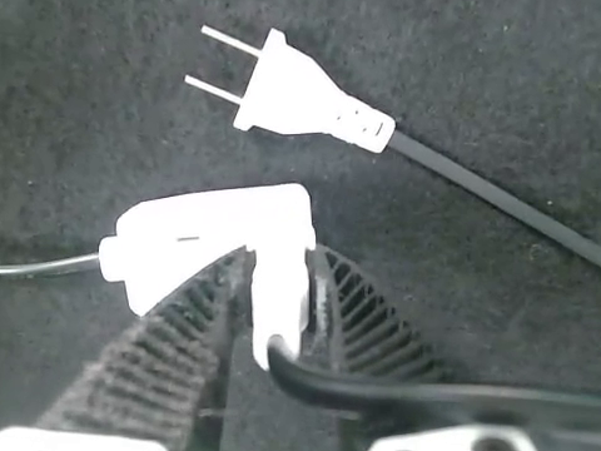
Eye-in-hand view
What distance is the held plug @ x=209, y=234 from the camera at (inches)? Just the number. 5.7
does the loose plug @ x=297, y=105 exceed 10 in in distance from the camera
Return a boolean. false
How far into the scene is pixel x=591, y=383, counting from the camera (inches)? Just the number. 6.5
